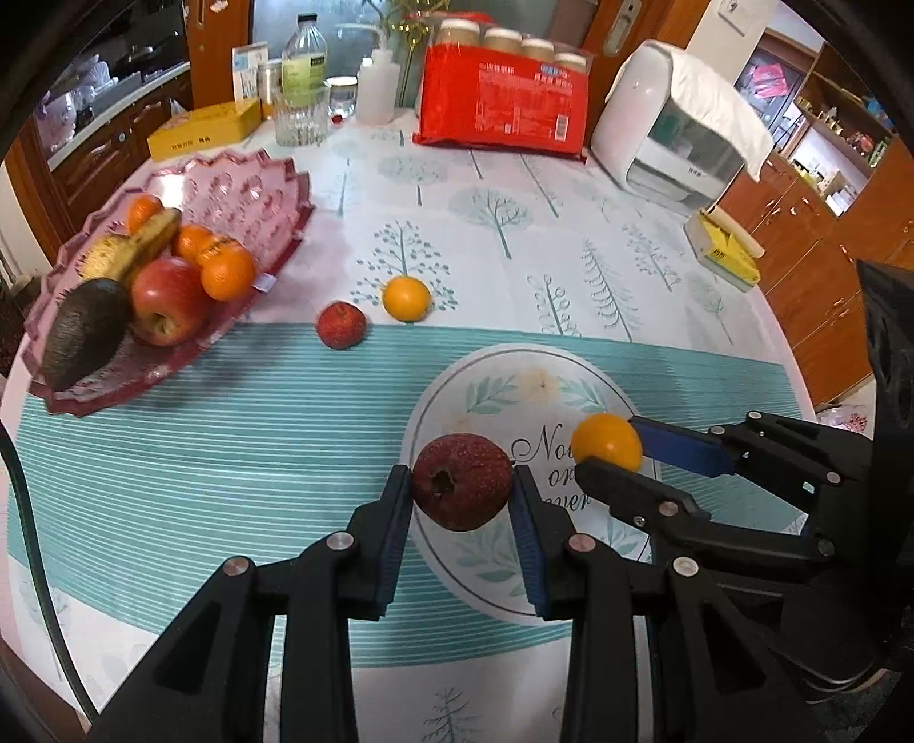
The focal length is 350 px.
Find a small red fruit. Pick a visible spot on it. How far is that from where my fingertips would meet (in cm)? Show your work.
Where the fingertips would meet: pixel (454, 479), depth ≈ 13.1 cm
Small red fruit: pixel (461, 473), depth ≈ 10.8 cm
Ahead = object depth - fingertip depth = 10.8 - 13.1 = -2.3 cm
Right of the fingertips ≈ 0.2 cm
Down from the fingertips ≈ -0.8 cm
Total distance = √(ahead² + right² + down²) = √((-2.3)² + 0.2² + (-0.8)²) = 2.4 cm
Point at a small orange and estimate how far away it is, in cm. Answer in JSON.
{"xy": [607, 437], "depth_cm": 13.8}
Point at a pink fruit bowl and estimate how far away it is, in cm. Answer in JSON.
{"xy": [255, 199], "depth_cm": 24.3}
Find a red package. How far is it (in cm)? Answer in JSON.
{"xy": [484, 96], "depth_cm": 35.5}
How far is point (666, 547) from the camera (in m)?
0.087
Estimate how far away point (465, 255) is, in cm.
31.1
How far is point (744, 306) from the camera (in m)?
0.429
